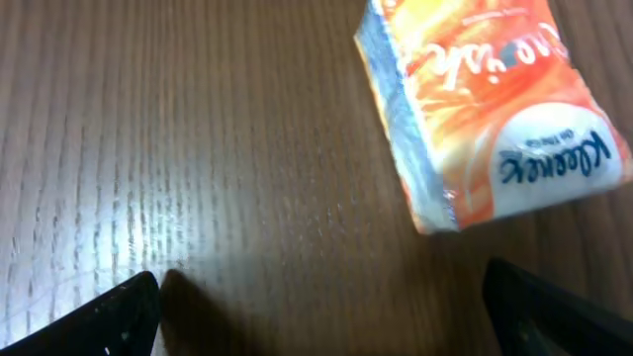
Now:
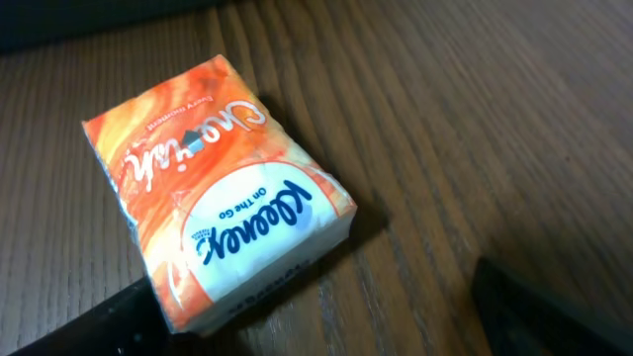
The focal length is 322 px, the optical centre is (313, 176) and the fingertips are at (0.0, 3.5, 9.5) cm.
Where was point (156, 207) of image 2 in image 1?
[455, 109]
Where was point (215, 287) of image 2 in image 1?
[504, 205]
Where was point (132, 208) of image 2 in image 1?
[422, 99]
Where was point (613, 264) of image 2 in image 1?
out of view
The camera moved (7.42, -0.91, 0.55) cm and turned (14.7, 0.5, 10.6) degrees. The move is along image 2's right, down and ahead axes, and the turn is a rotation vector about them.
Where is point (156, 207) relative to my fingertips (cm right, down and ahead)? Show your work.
Same point in image 1: (455, 109)
Lens distortion: small
Corrected for the turn = (455, 109) rotated by (-14.7, -0.5, -10.6) degrees = (441, 168)
Parallax in x = 441 - 156 = 285 px
Pixels from centre = 441 - 313 = 128 px
Depth = (focal length * move right - pixels from centre * move ahead) / parallax = (322 * 7.42 - 128 * 0.55) / 285 = (2389.24 - 70.4) / 285 = 2318.84 / 285 = 8.1 cm
Right of the camera = (x - centre x) * depth / focal length = (156 - 313) * 8.1 / 322 = -3.9 cm
Down from the camera = (y - centre y) * depth / focal length = (207 - 176) * 8.1 / 322 = 0.8 cm
From the fingertips = (right, down, depth) - fingertips = (-3.9, 0.8, 8.1) - (0.0, 3.5, 9.5) = (-3.9, -2.7, -1.4) cm
Between the fingers? no
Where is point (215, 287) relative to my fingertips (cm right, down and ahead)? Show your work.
Same point in image 1: (504, 205)
Lens distortion: small
Corrected for the turn = (504, 205) rotated by (-14.7, -0.5, -10.6) degrees = (518, 253)
Parallax in x = 518 - 215 = 303 px
Pixels from centre = 518 - 313 = 205 px
Depth = (focal length * move right - pixels from centre * move ahead) / parallax = (322 * 7.42 - 205 * 0.55) / 303 = (2389.24 - 112.75) / 303 = 2276.49 / 303 = 7.5 cm
Right of the camera = (x - centre x) * depth / focal length = (215 - 313) * 7.5 / 322 = -2.3 cm
Down from the camera = (y - centre y) * depth / focal length = (287 - 176) * 7.5 / 322 = 2.6 cm
From the fingertips = (right, down, depth) - fingertips = (-2.3, 2.6, 7.5) - (0.0, 3.5, 9.5) = (-2.3, -0.9, -2.0) cm
Between the fingers? maybe
